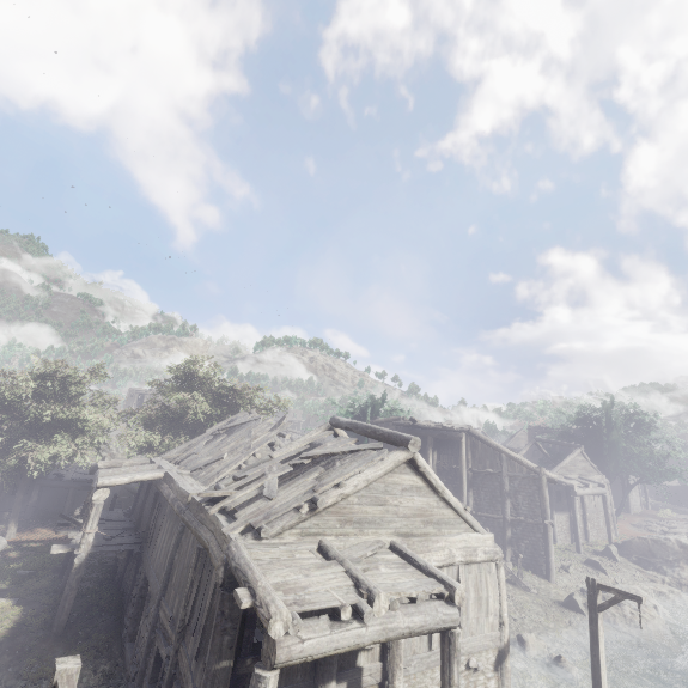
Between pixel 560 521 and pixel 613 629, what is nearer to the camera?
pixel 613 629

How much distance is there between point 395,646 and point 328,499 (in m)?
4.17

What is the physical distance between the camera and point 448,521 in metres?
11.8

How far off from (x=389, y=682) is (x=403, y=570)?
9.80ft

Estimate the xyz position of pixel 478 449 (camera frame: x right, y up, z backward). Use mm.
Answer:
(9824, -7991, -28105)

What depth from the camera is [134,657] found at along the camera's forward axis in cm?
1141

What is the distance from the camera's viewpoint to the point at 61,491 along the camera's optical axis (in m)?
30.2

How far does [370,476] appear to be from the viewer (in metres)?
10.0

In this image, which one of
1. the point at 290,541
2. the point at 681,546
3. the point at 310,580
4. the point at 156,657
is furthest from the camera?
the point at 681,546

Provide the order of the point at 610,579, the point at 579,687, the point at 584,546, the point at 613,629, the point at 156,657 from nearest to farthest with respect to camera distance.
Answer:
the point at 156,657 < the point at 579,687 < the point at 613,629 < the point at 610,579 < the point at 584,546

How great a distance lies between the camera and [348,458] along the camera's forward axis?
10.9 m

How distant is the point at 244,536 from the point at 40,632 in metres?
11.6

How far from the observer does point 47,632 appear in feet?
43.3

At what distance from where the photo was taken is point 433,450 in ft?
95.0

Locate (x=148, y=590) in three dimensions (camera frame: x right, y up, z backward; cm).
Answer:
(-649, -828, -1226)

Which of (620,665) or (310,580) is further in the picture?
(620,665)

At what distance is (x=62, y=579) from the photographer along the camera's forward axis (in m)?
15.3

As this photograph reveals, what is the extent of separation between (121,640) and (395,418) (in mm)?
20216

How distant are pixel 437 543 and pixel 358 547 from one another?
128 inches

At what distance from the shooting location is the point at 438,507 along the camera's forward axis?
11.5m

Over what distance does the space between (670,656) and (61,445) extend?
34.0 m

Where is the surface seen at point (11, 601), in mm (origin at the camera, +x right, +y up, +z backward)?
(-12840, -10037, -14117)
